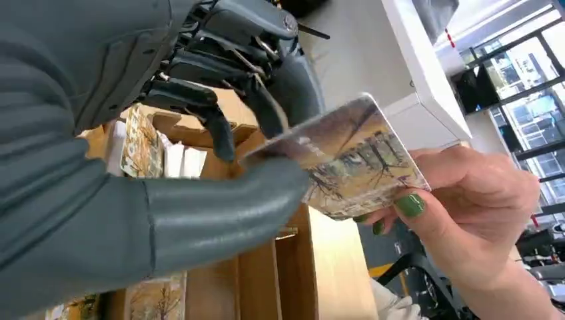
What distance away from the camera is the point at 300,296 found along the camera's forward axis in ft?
0.794

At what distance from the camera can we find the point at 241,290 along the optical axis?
10.14 inches

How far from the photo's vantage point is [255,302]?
0.238 meters

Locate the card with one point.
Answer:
(360, 160)

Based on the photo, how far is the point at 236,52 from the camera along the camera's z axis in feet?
0.435

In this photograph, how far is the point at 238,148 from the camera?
0.315 m

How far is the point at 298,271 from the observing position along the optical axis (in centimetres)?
25.1

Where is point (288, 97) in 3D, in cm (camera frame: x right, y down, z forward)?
(0.3, -3.1, 13.8)

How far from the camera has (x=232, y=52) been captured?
0.132 meters

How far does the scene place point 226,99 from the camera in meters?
0.440
